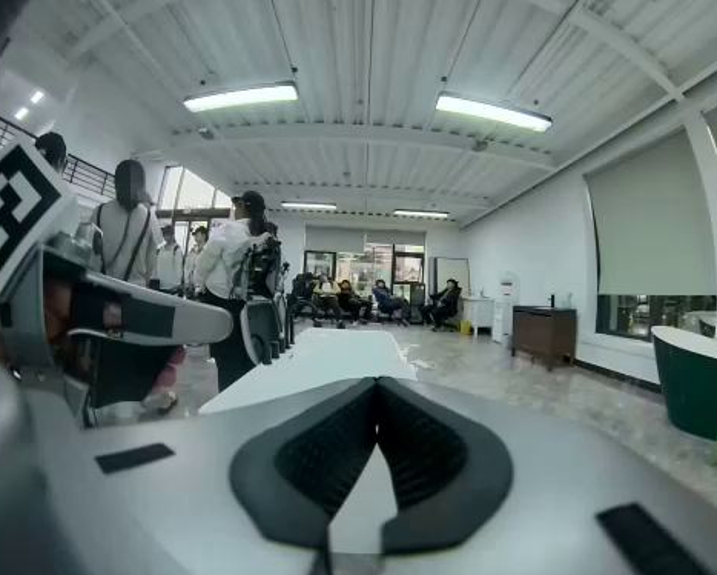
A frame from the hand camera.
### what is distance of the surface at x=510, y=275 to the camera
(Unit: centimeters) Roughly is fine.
377 cm from the camera.

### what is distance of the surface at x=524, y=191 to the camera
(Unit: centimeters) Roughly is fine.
315 cm from the camera.

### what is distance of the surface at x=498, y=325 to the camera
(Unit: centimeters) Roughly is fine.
389 cm from the camera.

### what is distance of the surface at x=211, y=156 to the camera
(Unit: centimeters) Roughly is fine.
320 cm from the camera.

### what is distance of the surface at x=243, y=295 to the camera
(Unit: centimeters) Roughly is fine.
138 cm from the camera.

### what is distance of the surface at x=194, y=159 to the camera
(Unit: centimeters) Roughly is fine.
310 cm from the camera.

